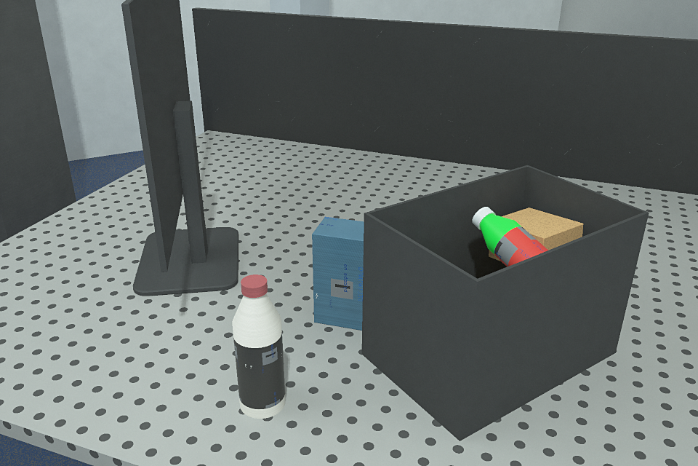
Tell me how far into the scene the box at pixel [338, 272] sits, measured from the camera. Measure in metres. Format: JSON
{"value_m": 0.924}
What depth would a depth sensor at the camera report for the bottle at pixel [259, 351]? Measure in metres. Format: JSON
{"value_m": 0.748}
Where along the depth axis is the monitor at pixel [172, 161], counting from the camera? Measure in metres. Format: JSON
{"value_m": 0.965}
